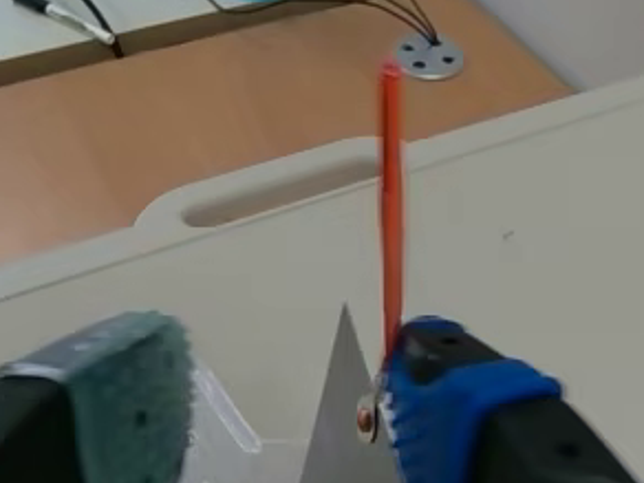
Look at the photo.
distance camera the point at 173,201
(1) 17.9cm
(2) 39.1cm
(2) 39.1cm
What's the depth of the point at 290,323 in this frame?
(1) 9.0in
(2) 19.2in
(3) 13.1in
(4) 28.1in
(3) 13.1in
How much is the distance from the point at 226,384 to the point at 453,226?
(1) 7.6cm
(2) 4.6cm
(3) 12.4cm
(3) 12.4cm
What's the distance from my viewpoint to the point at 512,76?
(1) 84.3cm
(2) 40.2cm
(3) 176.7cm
(1) 84.3cm
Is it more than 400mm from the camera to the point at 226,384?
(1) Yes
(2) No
(2) No
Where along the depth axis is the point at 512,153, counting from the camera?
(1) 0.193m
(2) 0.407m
(2) 0.407m
